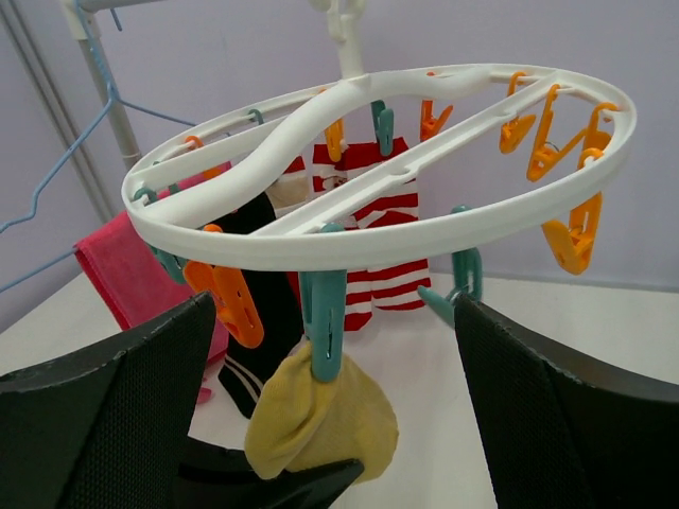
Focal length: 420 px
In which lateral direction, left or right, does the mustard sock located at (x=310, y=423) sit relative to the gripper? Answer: left
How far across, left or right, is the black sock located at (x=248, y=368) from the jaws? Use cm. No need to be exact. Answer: 10 centimetres left
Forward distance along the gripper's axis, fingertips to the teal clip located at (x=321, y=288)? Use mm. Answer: around 25 millimetres
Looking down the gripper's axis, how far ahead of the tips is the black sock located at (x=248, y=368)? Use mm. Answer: around 124 millimetres
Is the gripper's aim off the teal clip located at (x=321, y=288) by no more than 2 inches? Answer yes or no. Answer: yes
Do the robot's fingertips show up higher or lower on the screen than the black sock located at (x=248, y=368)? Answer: higher
